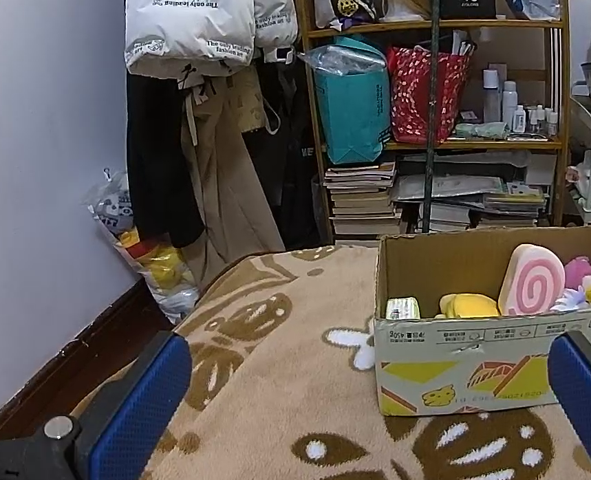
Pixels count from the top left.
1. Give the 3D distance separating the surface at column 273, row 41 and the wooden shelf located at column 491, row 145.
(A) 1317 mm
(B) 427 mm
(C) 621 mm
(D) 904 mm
C
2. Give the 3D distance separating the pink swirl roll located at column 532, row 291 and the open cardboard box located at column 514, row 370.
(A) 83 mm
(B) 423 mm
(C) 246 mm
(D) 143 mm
A
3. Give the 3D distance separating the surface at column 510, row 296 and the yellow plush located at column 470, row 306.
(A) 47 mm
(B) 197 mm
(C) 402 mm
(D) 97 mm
A
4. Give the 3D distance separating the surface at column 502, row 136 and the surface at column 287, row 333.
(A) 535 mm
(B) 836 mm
B
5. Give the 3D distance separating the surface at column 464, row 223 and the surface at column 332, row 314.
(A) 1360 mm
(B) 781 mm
B
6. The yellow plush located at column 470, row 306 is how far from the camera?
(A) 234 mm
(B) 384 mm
B
